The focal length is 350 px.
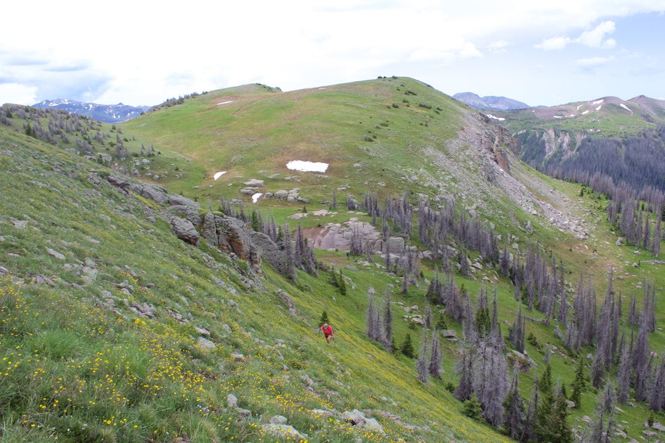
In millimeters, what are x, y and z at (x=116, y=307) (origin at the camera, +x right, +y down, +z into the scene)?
(-7968, 3171, 12961)

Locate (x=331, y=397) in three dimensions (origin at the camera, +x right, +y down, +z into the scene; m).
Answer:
(-0.04, 7.18, 14.34)

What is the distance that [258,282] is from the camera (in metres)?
32.1

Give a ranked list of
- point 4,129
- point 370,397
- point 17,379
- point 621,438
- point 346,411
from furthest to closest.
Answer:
1. point 621,438
2. point 4,129
3. point 370,397
4. point 346,411
5. point 17,379

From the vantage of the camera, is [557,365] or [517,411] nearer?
[517,411]

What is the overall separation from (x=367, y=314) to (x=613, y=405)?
30933mm

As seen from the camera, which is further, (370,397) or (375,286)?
(375,286)

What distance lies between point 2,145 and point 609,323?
106623 millimetres

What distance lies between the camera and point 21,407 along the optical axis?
18.6ft

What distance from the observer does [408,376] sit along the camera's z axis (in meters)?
36.0

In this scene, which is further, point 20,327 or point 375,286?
point 375,286

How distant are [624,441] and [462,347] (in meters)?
26.7

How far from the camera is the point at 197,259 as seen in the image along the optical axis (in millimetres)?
27406

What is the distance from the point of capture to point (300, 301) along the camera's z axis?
38.5 meters

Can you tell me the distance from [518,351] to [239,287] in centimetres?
5810

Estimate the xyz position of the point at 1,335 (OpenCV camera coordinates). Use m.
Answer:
(-7.11, 2.45, 7.54)

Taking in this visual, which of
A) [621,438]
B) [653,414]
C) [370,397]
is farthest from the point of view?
[653,414]

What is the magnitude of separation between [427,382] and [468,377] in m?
6.40

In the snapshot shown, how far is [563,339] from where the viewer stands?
77625 mm

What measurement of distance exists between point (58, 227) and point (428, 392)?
34.0 metres

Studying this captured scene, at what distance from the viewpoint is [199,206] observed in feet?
135

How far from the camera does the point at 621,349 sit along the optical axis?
7844cm

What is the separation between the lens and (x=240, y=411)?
331 inches
